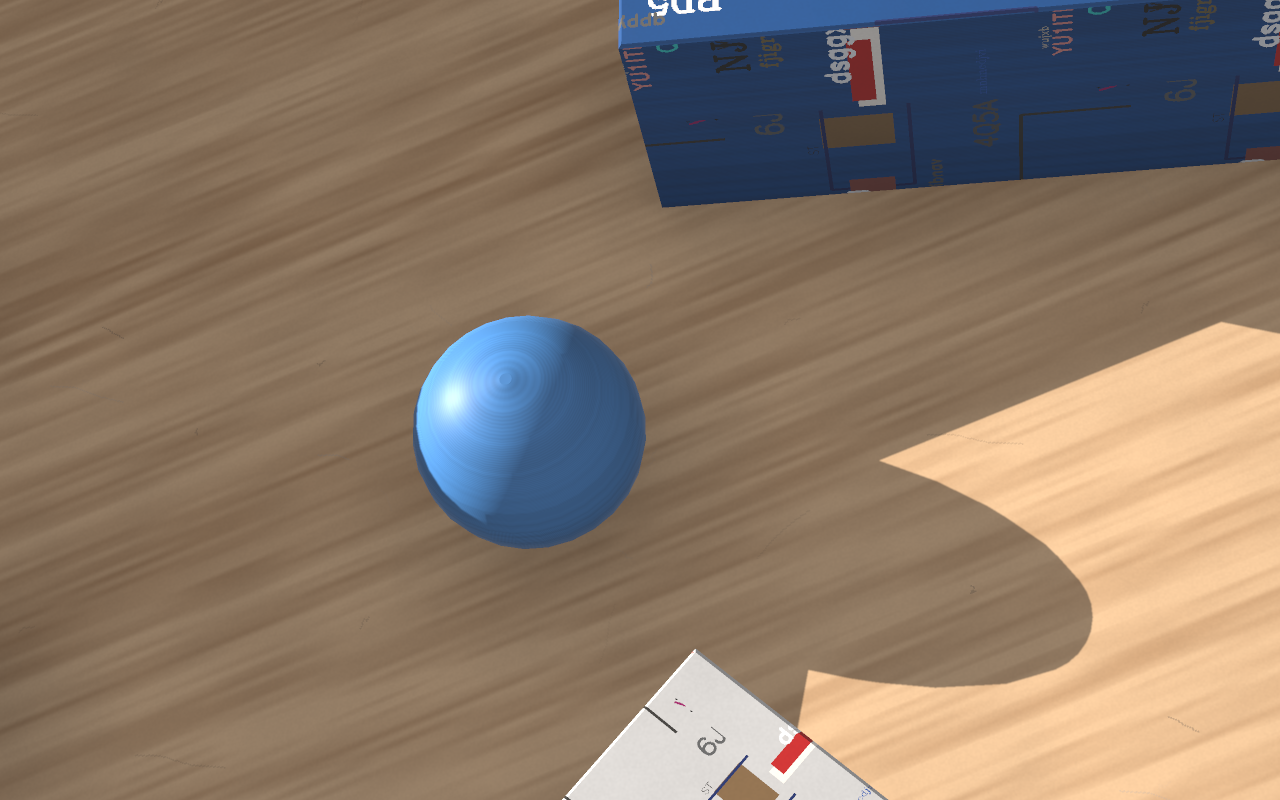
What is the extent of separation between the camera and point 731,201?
60.3 cm

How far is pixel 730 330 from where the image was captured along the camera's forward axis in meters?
0.587

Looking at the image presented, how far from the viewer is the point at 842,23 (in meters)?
0.534

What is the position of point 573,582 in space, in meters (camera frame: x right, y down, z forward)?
(-0.017, 0.045, 0.561)

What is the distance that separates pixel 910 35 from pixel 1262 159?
0.362 feet

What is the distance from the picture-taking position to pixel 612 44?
63.3 centimetres

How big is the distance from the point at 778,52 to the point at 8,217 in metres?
0.235

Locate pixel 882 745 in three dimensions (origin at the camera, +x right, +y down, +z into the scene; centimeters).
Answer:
(5.7, 8.1, 53.1)

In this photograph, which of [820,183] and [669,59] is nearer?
[669,59]

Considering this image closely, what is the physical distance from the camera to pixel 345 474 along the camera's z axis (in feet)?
1.919

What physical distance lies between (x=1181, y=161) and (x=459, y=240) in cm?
19.2

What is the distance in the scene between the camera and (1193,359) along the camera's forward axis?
1.847ft

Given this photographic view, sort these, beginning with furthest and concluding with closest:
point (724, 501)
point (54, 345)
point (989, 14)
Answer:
point (54, 345) > point (724, 501) > point (989, 14)

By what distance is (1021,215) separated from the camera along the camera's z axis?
23.18 inches

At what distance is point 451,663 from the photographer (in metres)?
0.557

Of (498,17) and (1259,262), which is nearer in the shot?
(1259,262)

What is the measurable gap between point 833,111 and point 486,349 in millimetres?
109
